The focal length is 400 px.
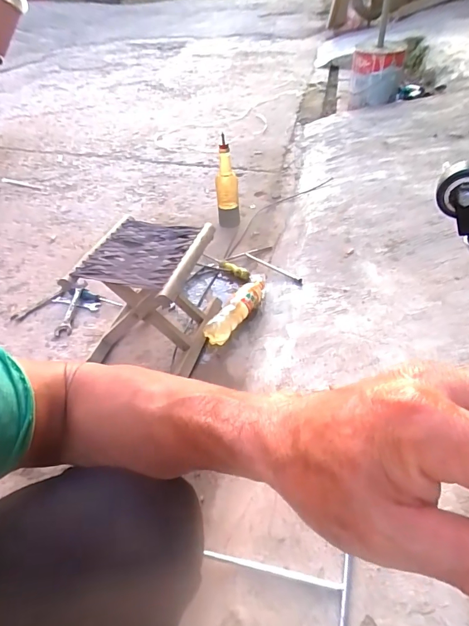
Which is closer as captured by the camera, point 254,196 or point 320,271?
point 320,271

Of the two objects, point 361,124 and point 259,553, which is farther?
point 361,124

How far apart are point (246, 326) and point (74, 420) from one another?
2.340 ft

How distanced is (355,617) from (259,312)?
2.217 feet

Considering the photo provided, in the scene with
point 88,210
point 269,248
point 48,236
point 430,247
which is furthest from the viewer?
point 88,210

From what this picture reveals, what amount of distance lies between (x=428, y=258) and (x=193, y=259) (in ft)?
1.945

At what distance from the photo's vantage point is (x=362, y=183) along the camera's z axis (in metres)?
1.440

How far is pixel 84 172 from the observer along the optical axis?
79.28 inches

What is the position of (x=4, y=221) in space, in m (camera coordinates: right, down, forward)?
(-0.916, -0.363, 1.579)

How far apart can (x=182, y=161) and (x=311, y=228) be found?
1.025m

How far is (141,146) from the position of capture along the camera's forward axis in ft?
7.435

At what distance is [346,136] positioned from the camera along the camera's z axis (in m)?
1.922

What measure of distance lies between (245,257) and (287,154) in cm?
87.0

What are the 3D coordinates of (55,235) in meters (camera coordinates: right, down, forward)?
(-0.662, -0.286, 1.469)

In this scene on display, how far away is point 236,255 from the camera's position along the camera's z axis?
4.194 ft

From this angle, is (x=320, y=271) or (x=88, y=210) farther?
(x=88, y=210)

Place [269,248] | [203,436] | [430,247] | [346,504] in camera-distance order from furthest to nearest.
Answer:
[269,248]
[430,247]
[203,436]
[346,504]

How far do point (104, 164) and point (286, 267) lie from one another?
1381mm

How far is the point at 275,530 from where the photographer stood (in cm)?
56.5

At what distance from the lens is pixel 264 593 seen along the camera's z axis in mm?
507

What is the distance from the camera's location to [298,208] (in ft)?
4.792

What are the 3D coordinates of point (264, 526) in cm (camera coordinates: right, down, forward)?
(4.3, 31.1, 57.8)

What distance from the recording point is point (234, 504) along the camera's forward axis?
0.636 meters
